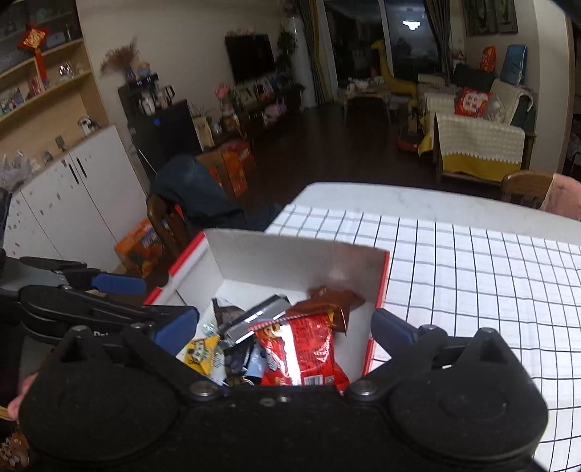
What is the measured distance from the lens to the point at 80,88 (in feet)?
4.226

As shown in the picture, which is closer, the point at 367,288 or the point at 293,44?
the point at 367,288

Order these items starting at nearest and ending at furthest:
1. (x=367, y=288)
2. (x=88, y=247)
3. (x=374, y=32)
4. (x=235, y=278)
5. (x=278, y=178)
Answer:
(x=367, y=288), (x=235, y=278), (x=88, y=247), (x=278, y=178), (x=374, y=32)

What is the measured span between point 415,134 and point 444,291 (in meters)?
2.495

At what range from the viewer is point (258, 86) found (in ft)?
10.892

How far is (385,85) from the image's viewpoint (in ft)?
9.659

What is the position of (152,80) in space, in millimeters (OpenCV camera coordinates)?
(-1130, -1425, 1779)

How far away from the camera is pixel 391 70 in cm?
353.0

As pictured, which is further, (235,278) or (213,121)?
(213,121)

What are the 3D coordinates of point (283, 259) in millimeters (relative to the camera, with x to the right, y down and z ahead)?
(-3, 16, 380)

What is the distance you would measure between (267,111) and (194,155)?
1523 millimetres

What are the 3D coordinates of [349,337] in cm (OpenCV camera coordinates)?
(8.4, 11.8, 33.8)

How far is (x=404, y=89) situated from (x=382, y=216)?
4.227m

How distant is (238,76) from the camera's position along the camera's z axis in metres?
2.911

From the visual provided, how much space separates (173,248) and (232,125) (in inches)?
89.86

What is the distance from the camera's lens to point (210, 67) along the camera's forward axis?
97.52 inches

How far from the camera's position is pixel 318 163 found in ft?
7.728

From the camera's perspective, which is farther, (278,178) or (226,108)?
(226,108)

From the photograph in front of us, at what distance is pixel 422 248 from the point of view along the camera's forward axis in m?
0.432

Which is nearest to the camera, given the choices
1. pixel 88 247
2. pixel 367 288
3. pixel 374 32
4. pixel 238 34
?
pixel 367 288

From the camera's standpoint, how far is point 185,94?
2272mm

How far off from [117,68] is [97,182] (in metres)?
1.032

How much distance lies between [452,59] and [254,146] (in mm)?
3442
